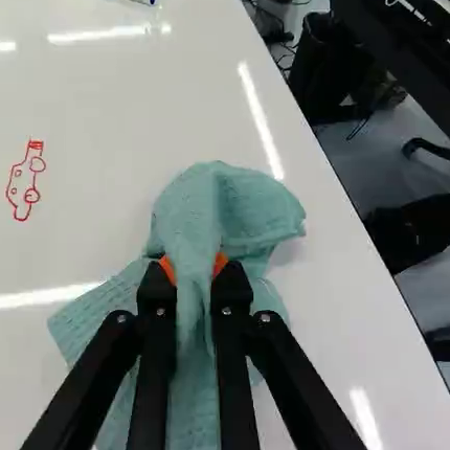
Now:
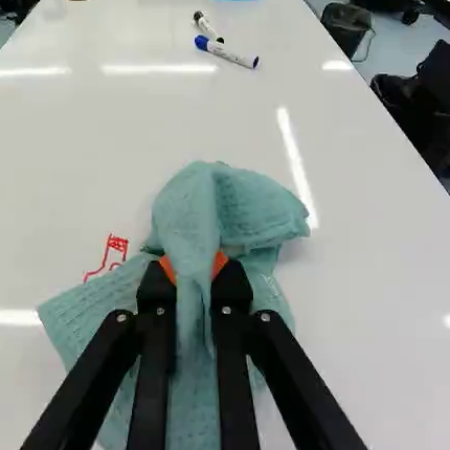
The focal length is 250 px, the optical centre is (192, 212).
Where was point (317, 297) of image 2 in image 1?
[178, 158]
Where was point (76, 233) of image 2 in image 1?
[4, 141]
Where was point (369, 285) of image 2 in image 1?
[216, 147]
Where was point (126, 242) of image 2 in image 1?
[42, 142]
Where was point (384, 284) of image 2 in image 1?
[226, 145]
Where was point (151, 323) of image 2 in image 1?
on the gripper
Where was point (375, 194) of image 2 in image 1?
[233, 90]
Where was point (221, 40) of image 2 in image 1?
out of view
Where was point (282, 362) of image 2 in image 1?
on the gripper
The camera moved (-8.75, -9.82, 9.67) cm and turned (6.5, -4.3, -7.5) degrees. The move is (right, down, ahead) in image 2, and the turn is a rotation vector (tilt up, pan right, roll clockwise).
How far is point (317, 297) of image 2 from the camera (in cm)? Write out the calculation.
Match in image 1: (178, 158)
Lens distortion: small
With the camera's turn undone = (178, 158) rotated by (-6.5, 4.3, 7.5) degrees = (202, 187)
Shift in x = 202 - 317 = -115 px
Pixels from centre = 202 - 192 = 10 px
Depth = (focal length * move right - pixels from centre * move ahead) / shift = (250 * (-8.75) - 10 * 9.67) / (-115) = (-2187.5 - 96.7) / (-115) = -2284.2 / (-115) = 19.9 cm
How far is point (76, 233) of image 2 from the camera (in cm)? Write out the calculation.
Match in image 1: (4, 141)
Lens distortion: small
With the camera's turn undone = (4, 141) rotated by (-6.5, 4.3, 7.5) degrees = (45, 153)
Shift in y = 153 - 233 = -80 px
Pixels from centre = 153 - 212 = -59 px
Depth = (focal length * move down - pixels from centre * move ahead) / shift = (250 * (-9.82) - (-59) * 9.67) / (-80) = (-2455 - (-570.53)) / (-80) = -1884.47 / (-80) = 23.6 cm
